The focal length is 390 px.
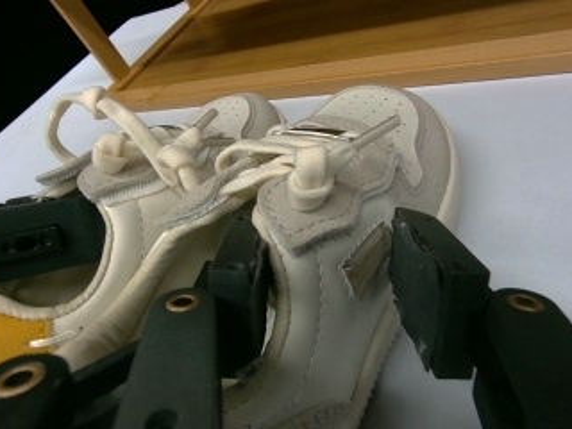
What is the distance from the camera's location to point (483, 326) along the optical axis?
0.06 metres

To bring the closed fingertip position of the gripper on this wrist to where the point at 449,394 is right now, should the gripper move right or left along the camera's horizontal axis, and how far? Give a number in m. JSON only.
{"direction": "right", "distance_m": 0.034}

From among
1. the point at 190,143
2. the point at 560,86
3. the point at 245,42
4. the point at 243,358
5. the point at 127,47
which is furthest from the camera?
the point at 127,47

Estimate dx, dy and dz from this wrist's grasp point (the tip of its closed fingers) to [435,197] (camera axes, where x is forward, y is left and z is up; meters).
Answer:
(0.009, -0.035, 0.012)

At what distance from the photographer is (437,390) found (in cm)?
11.1

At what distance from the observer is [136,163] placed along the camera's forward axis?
130 mm

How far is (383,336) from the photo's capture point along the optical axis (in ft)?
0.31

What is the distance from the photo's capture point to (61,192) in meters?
0.14

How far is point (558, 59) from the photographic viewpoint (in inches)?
6.61

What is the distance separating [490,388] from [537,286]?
0.07 m

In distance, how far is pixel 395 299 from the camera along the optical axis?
0.298 ft

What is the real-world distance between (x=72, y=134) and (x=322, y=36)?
0.760ft

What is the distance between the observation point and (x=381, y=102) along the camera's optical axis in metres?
0.15

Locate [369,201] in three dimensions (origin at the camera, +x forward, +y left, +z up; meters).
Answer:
(0.098, -0.021, 0.003)

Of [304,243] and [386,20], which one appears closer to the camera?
[304,243]

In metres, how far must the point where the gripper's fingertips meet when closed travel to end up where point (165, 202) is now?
0.05

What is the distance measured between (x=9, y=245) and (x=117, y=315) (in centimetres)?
3.8

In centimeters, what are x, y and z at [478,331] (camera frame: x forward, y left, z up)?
(6.6, -3.3, -2.0)

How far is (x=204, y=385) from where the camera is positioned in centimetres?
5.1

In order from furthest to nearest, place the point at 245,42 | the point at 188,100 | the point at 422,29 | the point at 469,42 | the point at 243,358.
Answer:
the point at 245,42
the point at 188,100
the point at 422,29
the point at 469,42
the point at 243,358

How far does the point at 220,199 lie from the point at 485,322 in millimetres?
68

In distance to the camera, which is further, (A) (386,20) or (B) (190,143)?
(A) (386,20)

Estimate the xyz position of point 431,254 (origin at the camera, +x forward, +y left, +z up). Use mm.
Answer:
(74, -28, -8)

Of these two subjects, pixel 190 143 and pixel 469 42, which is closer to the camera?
pixel 190 143

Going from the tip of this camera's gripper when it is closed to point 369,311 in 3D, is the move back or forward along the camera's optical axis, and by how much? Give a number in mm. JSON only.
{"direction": "back", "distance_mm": 21}

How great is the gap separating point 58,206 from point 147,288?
3.9 cm
